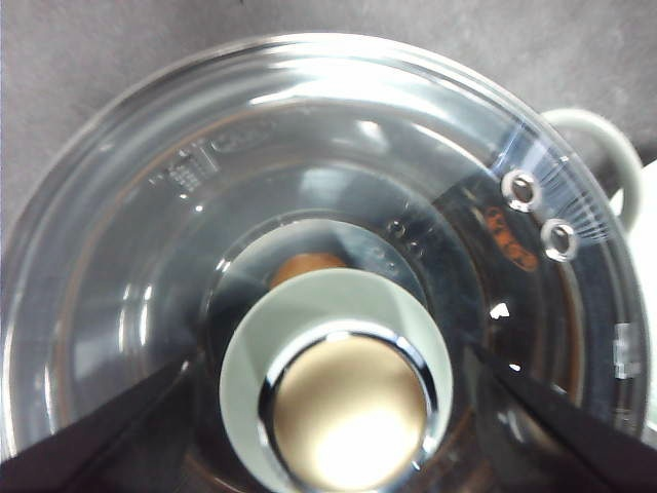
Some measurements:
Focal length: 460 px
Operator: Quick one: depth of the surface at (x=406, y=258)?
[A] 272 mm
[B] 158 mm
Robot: [A]
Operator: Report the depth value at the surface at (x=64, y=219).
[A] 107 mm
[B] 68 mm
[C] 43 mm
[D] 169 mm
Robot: [D]
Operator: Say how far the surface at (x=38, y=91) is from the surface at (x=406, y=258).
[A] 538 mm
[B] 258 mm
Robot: [B]
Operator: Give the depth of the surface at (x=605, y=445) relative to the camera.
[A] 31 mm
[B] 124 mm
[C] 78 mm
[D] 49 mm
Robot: [C]
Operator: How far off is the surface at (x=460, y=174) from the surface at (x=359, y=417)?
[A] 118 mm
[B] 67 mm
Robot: [A]
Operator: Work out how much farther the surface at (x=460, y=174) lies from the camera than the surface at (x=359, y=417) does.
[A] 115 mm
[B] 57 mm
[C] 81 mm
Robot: [C]
